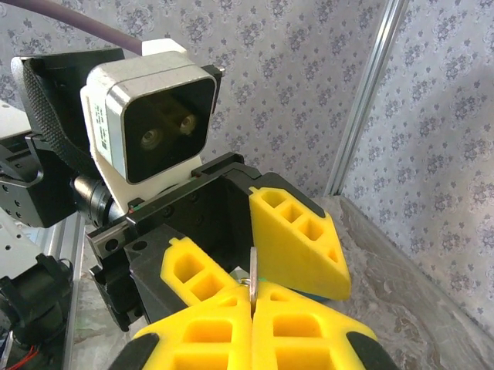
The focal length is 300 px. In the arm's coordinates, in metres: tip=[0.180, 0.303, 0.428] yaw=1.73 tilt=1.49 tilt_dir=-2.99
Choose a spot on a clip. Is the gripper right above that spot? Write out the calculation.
Clip: pixel (252, 280)
Going straight down, the gripper lands at: (251, 299)
Error right in the picture ≈ -0.001 m
Error up in the picture ≈ -0.003 m
Picture right, in the arm's axes = (cos(yaw), sin(yaw)) = (cos(1.73), sin(1.73)) = (-0.159, 0.987)
Picture up, in the arm's axes = (-sin(yaw), cos(yaw)) = (-0.987, -0.159)
Move = error right · picture right + error up · picture up = -0.001 · (-0.159, 0.987) + (-0.003) · (-0.987, -0.159) = (0.003, -0.001) m
Target = tip + move = (0.180, 0.303) + (0.003, -0.001) = (0.183, 0.302) m
Length of the move = √(0.003² + (-0.001)²) = 0.003 m
Lined up (within 0.02 m)? 0.003 < 0.02, so yes
